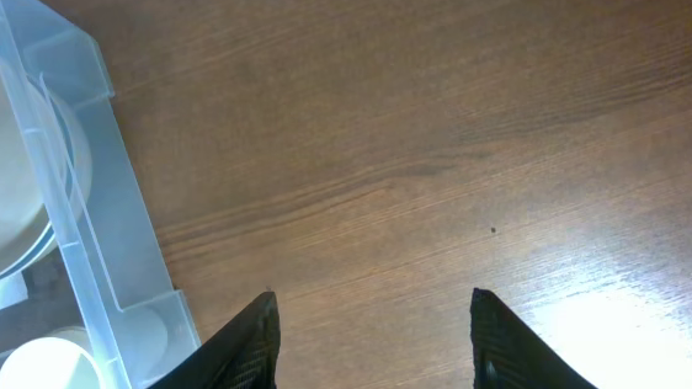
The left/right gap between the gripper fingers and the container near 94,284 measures 0.181 m to the left.
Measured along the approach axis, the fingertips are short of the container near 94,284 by 0.134 m.
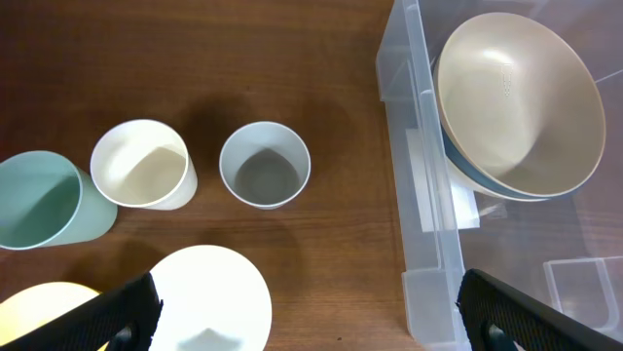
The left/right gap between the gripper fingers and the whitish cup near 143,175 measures 0.175 m to the left.
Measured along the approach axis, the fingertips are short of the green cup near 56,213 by 0.191 m.
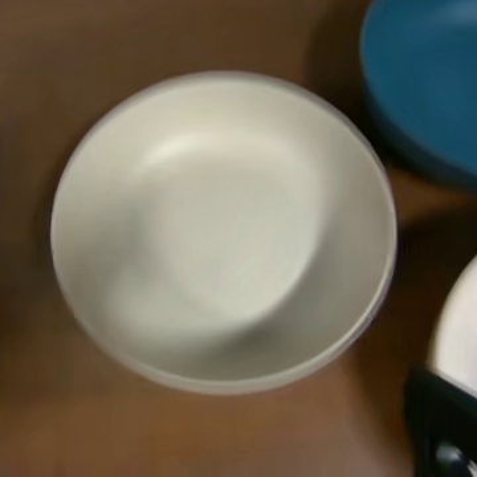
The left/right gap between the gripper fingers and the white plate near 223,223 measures 0.032 m to the right.
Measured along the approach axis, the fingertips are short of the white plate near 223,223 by 0.210 m.
